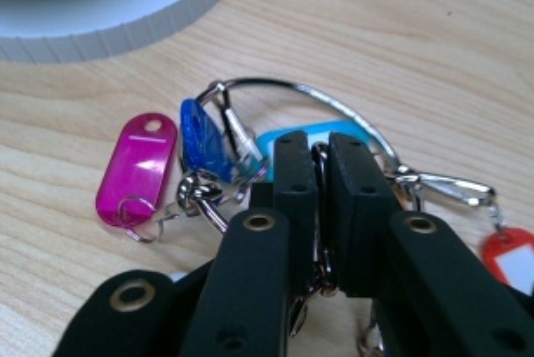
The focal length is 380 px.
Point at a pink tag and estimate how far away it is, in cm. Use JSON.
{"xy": [136, 169], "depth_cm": 13.3}
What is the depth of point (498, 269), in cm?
11.9
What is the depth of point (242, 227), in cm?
7.1
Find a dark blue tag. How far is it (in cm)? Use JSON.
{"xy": [200, 141], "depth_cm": 12.1}
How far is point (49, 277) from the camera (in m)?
0.122
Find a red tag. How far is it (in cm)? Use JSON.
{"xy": [520, 260], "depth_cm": 12.5}
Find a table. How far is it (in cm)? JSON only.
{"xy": [527, 47], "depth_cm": 18.9}
